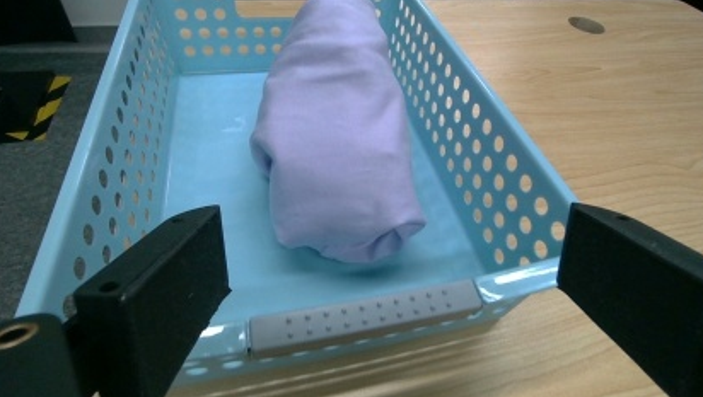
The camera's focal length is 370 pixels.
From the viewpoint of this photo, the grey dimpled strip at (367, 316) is 12.1 centimetres away.
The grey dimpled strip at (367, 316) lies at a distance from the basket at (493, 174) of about 13.0 centimetres.
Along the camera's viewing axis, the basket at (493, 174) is 21.2 centimetres out.
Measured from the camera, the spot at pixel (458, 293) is 12.9 centimetres away.
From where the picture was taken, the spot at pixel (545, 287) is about 13.6 centimetres away.
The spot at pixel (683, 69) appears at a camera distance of 44.3 centimetres.
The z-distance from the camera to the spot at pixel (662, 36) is 50.3 centimetres.
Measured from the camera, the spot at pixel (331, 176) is 18.9 centimetres away.
